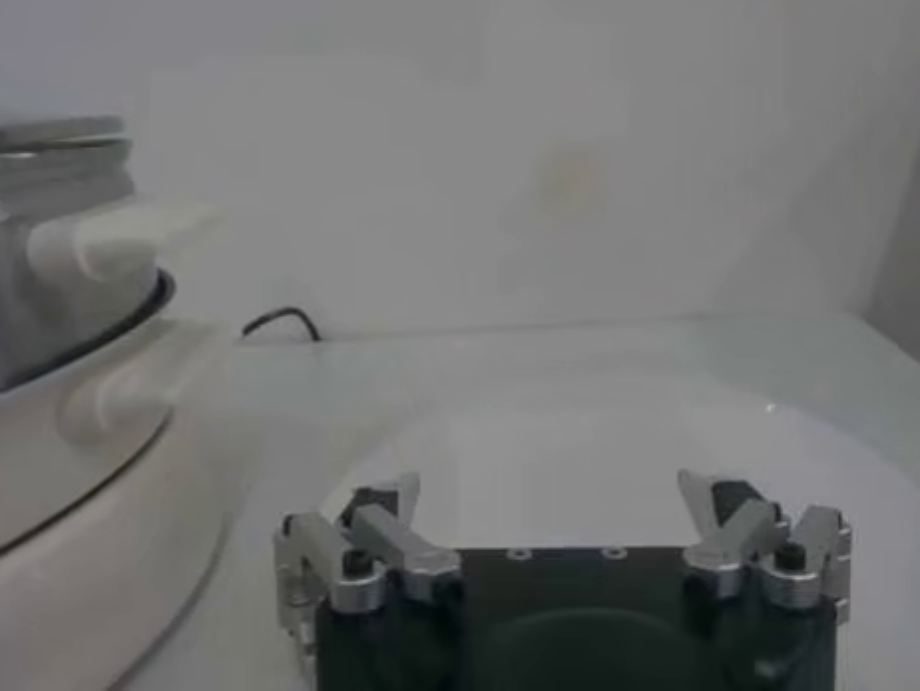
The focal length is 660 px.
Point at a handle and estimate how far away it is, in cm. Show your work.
Location: (102, 243)
Edge pixels: (30, 262), (215, 217)
Size in the image = sqrt((215 - 30)^2 + (262 - 217)^2) = 190 px
Actual size: about 6.9 cm
Distance from the camera = focal length * actual size / size in the image = 660 * 6.9 / 190 = 24.0 cm
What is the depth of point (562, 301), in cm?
63.8
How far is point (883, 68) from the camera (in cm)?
56.0
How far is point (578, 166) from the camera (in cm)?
59.4
